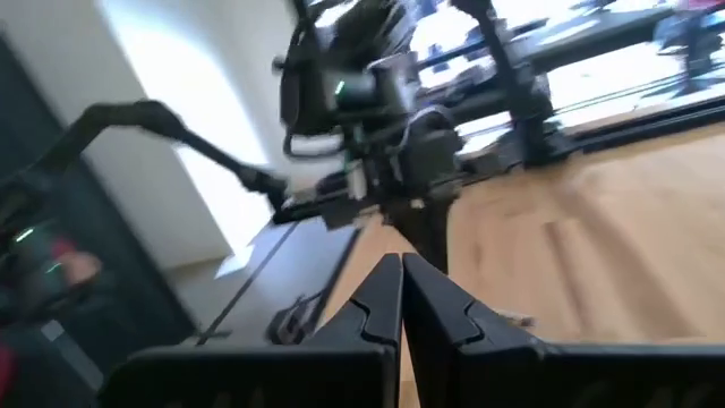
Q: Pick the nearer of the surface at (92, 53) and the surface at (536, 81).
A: The surface at (536, 81)
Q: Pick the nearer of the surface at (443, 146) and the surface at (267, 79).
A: The surface at (443, 146)
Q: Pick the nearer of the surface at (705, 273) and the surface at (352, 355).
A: The surface at (352, 355)
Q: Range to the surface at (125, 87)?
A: 2519 mm
